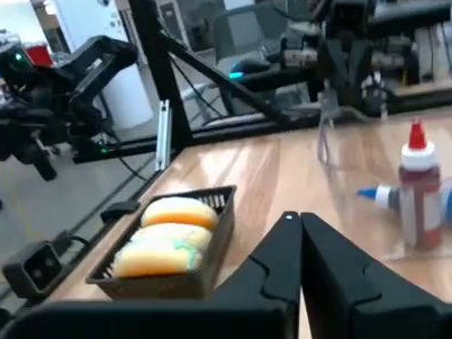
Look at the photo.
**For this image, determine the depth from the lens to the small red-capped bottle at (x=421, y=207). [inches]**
I'd estimate 12.8 in.

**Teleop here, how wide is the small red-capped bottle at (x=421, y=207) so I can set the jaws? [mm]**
About 33 mm, judging by the image.

